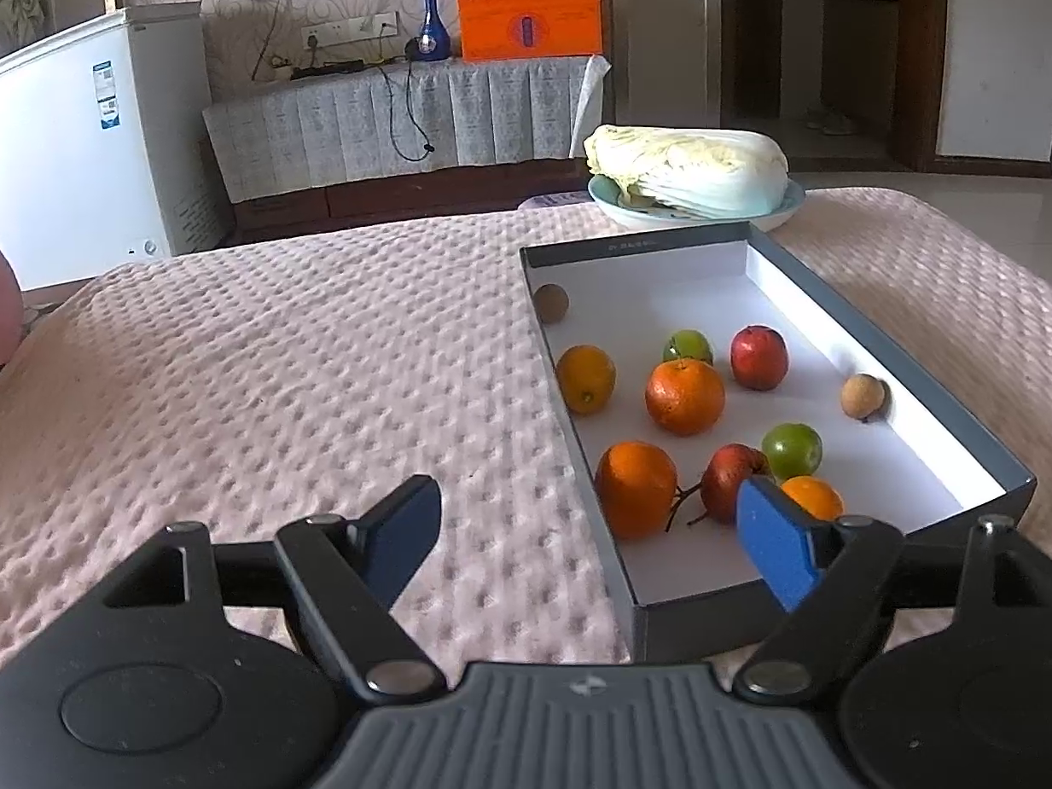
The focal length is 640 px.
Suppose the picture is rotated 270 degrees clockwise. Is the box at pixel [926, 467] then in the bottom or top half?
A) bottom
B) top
B) top

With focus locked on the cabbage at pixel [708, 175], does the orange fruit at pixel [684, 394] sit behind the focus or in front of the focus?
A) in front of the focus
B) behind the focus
A) in front of the focus

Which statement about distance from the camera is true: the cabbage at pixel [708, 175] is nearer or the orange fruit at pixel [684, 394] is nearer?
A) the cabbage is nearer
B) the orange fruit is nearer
B) the orange fruit is nearer

